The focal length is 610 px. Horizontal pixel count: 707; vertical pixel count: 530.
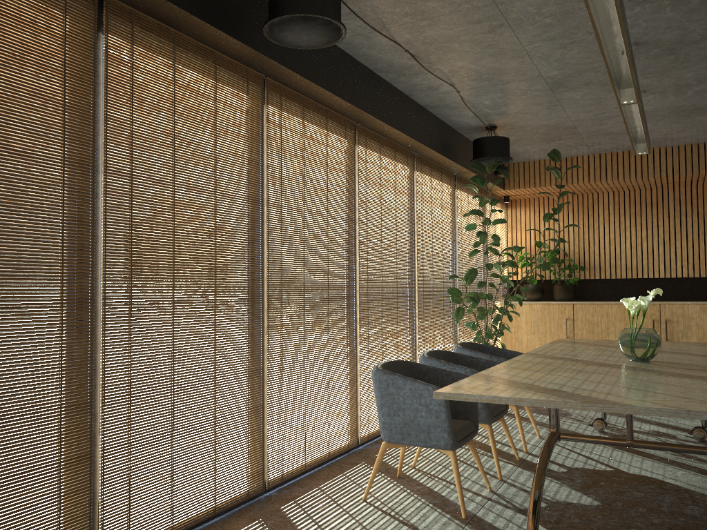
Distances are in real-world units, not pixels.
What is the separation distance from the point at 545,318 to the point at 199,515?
7.40m

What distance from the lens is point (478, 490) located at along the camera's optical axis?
177 inches

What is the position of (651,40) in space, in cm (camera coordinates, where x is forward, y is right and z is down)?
(500, 243, -183)

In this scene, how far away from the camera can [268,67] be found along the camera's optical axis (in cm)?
436

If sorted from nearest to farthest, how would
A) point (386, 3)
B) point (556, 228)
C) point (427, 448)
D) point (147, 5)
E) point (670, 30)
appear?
point (147, 5), point (386, 3), point (670, 30), point (427, 448), point (556, 228)

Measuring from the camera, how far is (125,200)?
3.36 m

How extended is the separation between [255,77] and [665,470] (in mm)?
4445

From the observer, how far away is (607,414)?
23.5 ft

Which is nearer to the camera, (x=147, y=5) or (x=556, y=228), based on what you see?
(x=147, y=5)

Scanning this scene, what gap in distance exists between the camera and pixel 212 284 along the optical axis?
157 inches

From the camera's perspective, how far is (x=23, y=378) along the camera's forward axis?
9.24 ft

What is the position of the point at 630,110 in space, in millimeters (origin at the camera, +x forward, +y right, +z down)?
(4871, 2200, -1228)

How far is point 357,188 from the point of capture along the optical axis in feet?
19.2

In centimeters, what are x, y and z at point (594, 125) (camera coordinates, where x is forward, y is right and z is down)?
(757, 297, -173)

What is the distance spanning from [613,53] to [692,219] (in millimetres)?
7170

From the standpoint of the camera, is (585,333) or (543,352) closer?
(543,352)

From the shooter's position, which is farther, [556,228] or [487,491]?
[556,228]

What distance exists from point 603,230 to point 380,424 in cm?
727

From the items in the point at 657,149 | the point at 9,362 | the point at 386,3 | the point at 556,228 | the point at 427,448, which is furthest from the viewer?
the point at 556,228

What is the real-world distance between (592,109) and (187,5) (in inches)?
196

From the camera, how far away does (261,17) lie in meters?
4.12

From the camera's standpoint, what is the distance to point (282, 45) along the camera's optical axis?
3.96 meters

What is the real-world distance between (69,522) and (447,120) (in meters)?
5.76
